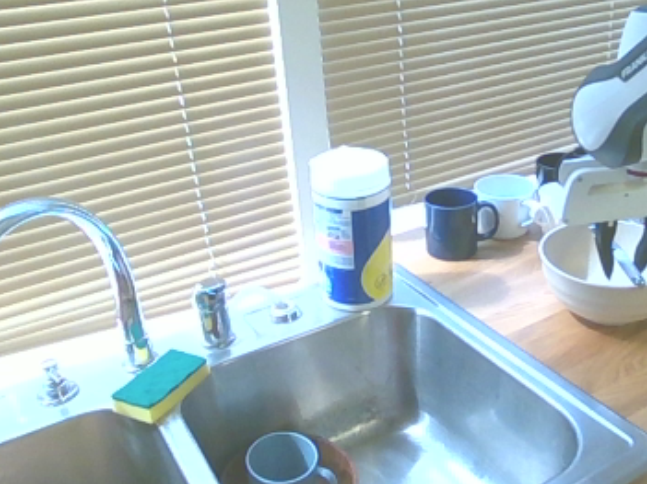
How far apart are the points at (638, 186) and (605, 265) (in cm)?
11.6
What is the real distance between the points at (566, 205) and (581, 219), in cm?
3.1
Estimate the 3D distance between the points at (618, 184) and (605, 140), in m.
0.188
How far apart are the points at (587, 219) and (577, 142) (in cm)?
17.8
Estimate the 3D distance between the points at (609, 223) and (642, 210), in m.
0.041
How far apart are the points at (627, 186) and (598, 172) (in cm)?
4.7
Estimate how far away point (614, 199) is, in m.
0.854
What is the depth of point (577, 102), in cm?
70.3
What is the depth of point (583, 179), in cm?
83.3
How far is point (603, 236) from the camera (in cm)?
88.9
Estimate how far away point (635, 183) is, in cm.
84.9
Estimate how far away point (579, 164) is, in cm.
83.9
